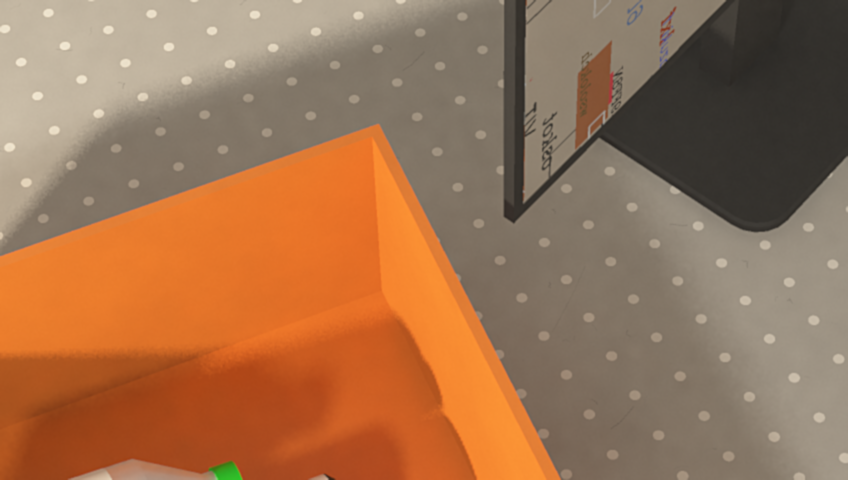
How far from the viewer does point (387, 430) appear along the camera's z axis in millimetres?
1736

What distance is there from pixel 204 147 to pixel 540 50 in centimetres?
37.4

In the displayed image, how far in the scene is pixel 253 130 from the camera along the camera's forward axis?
6.133 feet

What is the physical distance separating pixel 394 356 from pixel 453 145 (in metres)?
0.169

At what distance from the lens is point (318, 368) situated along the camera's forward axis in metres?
1.762

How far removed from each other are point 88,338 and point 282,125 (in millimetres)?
242

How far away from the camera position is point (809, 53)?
1.883 metres

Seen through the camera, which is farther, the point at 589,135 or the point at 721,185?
the point at 721,185

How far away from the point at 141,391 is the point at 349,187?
0.638 ft

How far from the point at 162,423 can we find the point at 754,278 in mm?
387

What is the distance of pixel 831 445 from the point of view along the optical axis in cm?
172.7

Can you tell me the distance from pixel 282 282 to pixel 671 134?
0.946ft

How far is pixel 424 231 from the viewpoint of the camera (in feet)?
5.303

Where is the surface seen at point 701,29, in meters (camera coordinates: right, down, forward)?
(0.171, -0.130, 1.739)

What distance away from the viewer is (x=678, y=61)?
1.881 m

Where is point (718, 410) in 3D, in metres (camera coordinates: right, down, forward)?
(0.182, 0.105, 1.742)

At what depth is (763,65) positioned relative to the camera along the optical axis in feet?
6.161

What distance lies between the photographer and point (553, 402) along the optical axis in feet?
5.736

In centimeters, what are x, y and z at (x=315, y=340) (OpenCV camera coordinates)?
(-6.8, 6.3, 177.4)

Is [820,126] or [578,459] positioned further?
[820,126]
